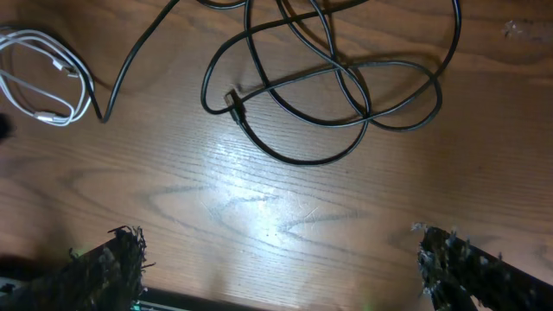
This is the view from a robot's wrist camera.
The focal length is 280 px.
How far would I have to move to get from pixel (120,187) to pixel (22,63) in a straight line, in metres? Answer in JSON. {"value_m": 0.182}
Check whether the distance from the camera to pixel (120,187) exceeds 0.6 m. Answer in JSON. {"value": false}
camera distance: pixel (232,188) less than pixel (203,63)? Answer in JSON. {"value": false}
Say the depth of pixel (32,71). In metres, please. Answer in JSON. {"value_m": 0.329}
